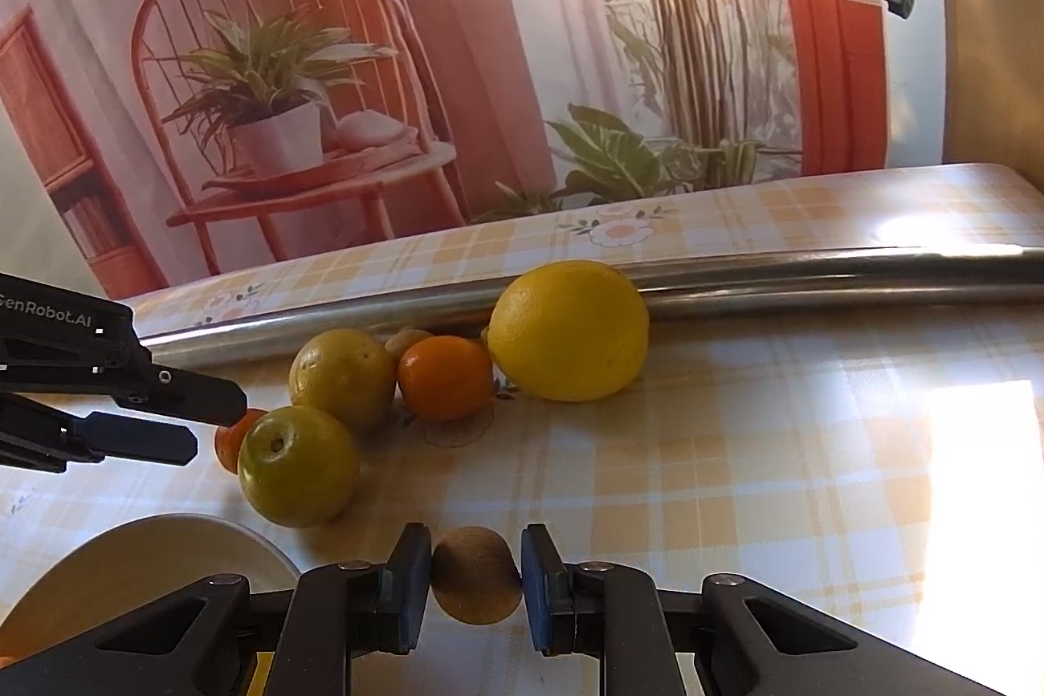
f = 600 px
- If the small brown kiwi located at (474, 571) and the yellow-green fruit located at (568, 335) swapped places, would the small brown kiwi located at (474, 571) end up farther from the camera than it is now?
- yes
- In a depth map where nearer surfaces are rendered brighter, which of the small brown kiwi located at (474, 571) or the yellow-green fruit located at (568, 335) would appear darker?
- the yellow-green fruit
